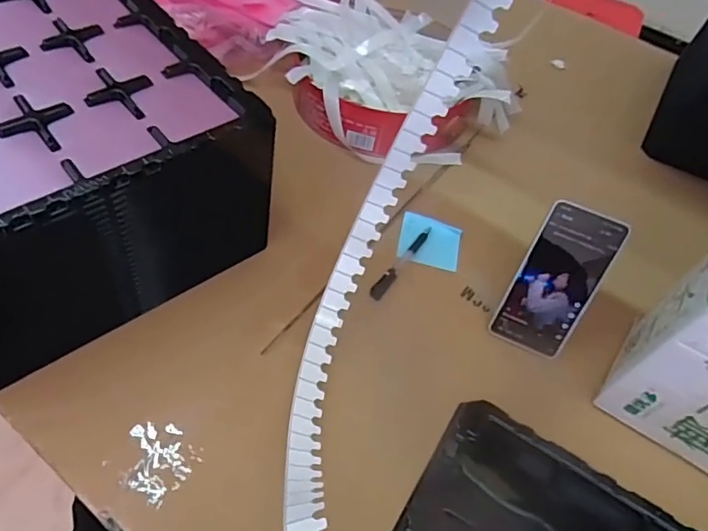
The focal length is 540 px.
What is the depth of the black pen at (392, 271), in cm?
66.2
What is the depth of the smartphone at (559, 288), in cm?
57.8
